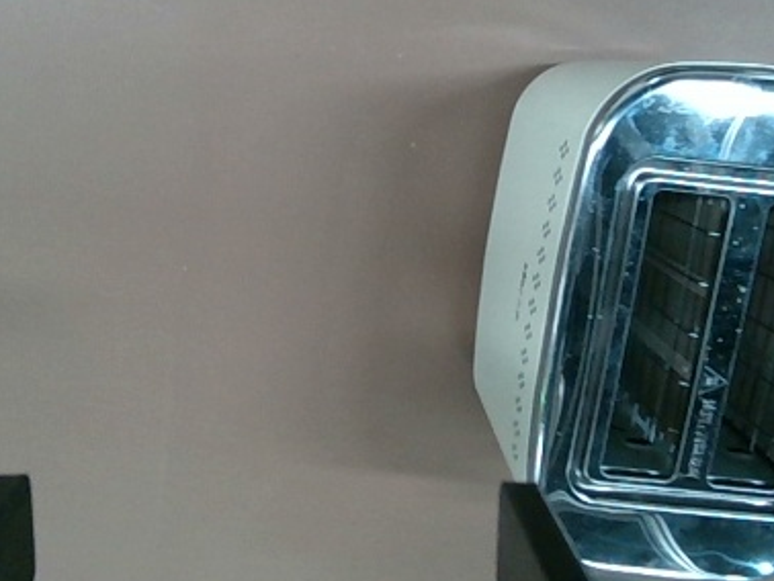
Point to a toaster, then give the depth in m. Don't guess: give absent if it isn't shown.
<709, 309>, 0.359 m
